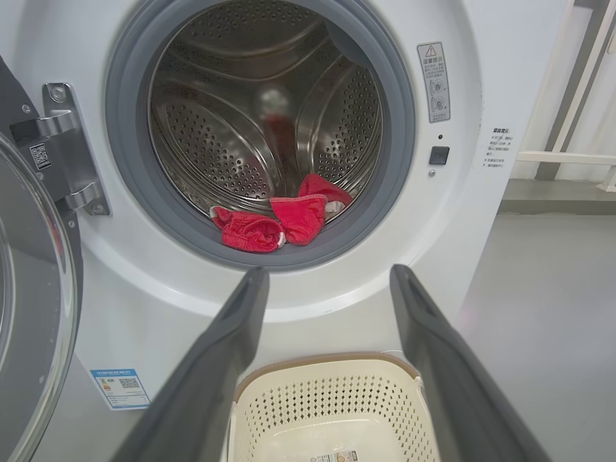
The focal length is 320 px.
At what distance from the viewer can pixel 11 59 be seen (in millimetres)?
266

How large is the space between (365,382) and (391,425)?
3.48 inches

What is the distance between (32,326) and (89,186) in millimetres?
152

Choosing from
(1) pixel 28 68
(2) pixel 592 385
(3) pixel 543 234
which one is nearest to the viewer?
(1) pixel 28 68

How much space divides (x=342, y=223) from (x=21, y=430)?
35.8 cm

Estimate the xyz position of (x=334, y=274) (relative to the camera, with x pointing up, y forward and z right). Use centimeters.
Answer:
(-6.3, 44.8, 3.8)

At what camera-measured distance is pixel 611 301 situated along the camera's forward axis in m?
0.820

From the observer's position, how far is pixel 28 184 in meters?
0.183

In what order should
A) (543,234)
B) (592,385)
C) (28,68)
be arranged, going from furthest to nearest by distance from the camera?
1. (543,234)
2. (592,385)
3. (28,68)

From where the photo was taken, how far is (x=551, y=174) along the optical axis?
1.467m

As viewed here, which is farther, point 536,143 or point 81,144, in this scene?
point 536,143

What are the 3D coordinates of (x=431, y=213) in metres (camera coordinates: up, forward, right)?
(0.022, 0.405, 0.163)

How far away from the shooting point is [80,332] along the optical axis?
0.436 metres

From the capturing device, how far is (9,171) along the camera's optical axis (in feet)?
0.581

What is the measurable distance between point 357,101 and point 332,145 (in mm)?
106

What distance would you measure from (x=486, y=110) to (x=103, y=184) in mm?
424

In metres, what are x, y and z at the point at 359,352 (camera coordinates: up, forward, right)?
(-0.200, 0.514, 0.085)

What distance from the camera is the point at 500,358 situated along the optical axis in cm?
65.9

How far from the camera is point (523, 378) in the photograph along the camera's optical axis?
614 mm

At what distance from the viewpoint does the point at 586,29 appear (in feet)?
3.485

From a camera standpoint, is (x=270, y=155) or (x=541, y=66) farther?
(x=270, y=155)

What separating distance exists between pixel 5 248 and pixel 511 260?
3.869 feet

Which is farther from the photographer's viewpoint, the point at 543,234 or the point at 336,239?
the point at 543,234
